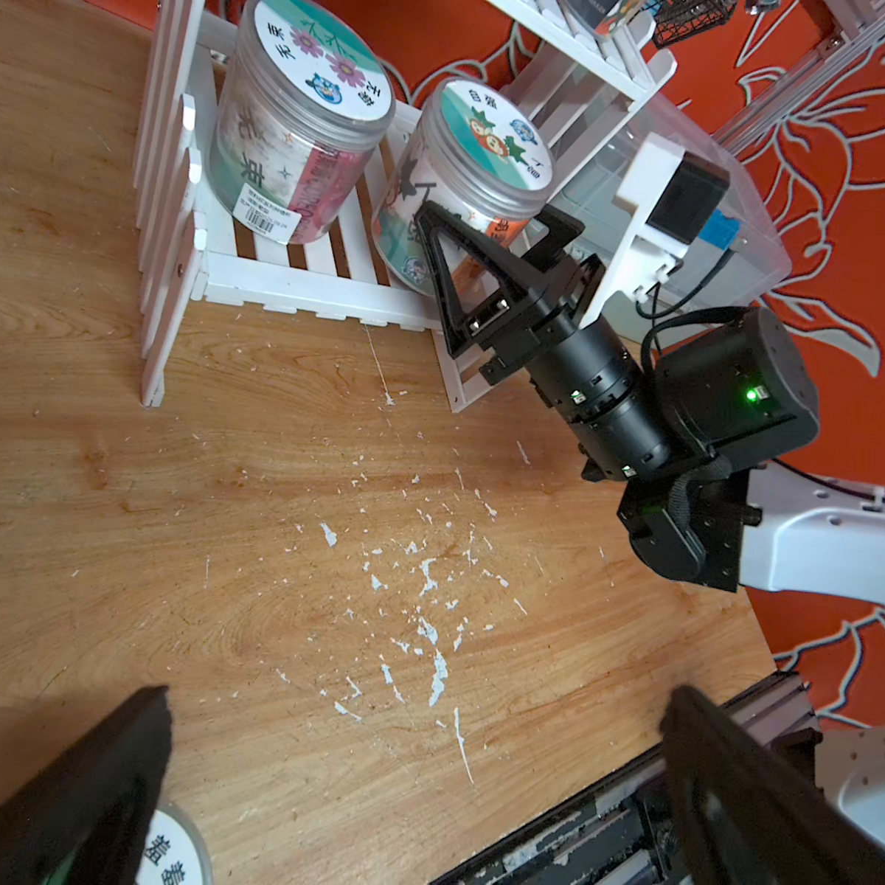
From the end effector fingertips to the container at [307, 96] it is 25.0 cm.
